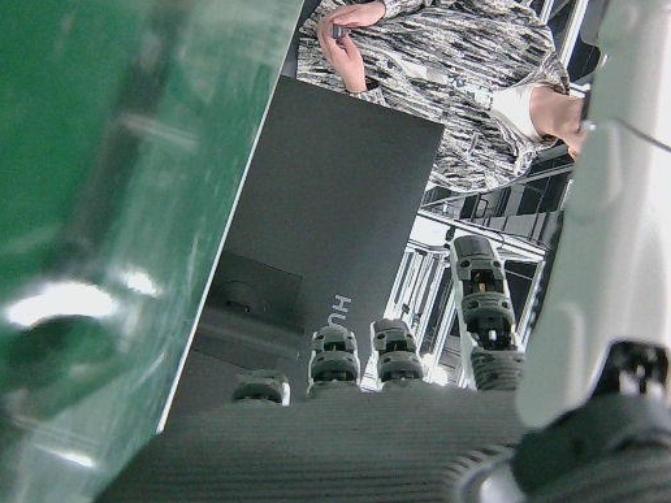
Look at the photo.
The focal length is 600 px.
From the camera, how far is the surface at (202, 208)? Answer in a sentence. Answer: Seen from the camera, the surface at (202, 208) lies at a depth of 21.8 cm.
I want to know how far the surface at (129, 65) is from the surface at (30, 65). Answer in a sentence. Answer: The Euclidean distance from the surface at (129, 65) to the surface at (30, 65) measures 3.2 cm.
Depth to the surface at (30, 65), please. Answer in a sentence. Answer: Relative to the camera, the surface at (30, 65) sits at a depth of 7.7 cm.
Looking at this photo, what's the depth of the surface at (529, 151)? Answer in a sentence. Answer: The distance from the camera to the surface at (529, 151) is 139.5 cm.
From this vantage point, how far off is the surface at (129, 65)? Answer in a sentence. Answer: From the viewpoint of this photo, the surface at (129, 65) is 10.8 cm away.
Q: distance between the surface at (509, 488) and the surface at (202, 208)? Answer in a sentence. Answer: Taking depth into account, the surface at (509, 488) and the surface at (202, 208) are 16.4 cm apart.
